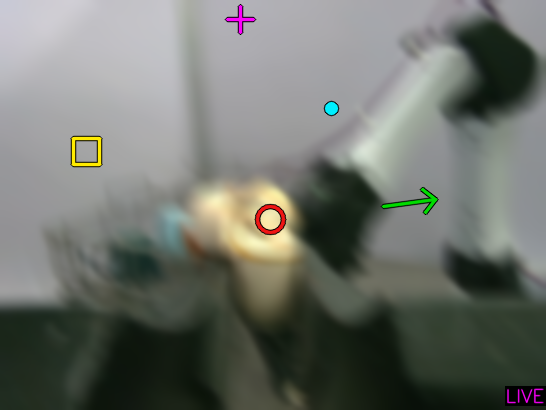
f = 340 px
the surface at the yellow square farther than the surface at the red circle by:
0.601 m
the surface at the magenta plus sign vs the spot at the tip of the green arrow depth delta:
0.119 m
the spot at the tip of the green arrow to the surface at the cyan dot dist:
0.333 m
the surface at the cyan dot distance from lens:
0.840 m
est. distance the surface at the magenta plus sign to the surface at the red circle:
0.922 m
